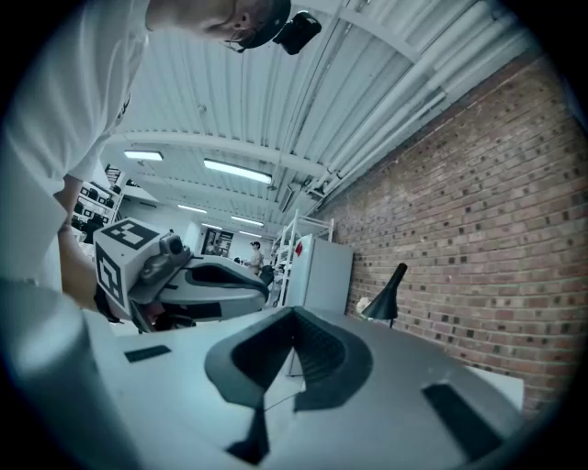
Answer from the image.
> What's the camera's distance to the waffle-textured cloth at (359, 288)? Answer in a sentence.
I can't spot any waffle-textured cloth.
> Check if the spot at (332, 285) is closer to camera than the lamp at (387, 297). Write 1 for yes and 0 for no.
0
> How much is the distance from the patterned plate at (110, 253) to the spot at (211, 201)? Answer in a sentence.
I can't tell, because I don't see any patterned plate.
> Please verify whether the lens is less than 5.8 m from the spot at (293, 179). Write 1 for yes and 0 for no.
1
